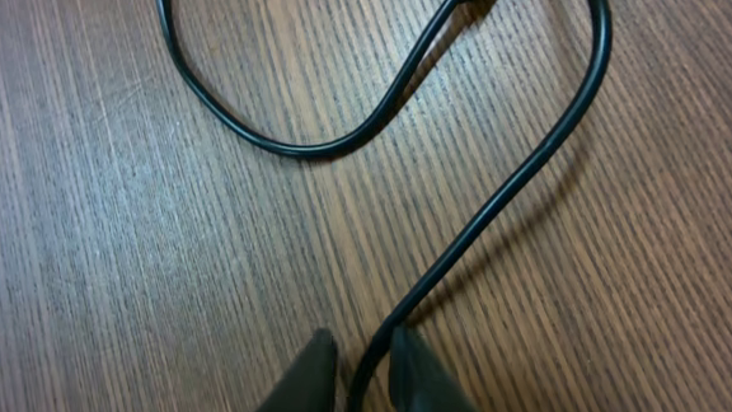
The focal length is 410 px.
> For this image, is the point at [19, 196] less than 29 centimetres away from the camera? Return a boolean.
True
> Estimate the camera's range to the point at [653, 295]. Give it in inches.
3.6
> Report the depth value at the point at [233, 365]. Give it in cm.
10.9
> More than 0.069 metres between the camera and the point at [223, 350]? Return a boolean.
True
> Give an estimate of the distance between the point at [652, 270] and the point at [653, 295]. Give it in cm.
0.6
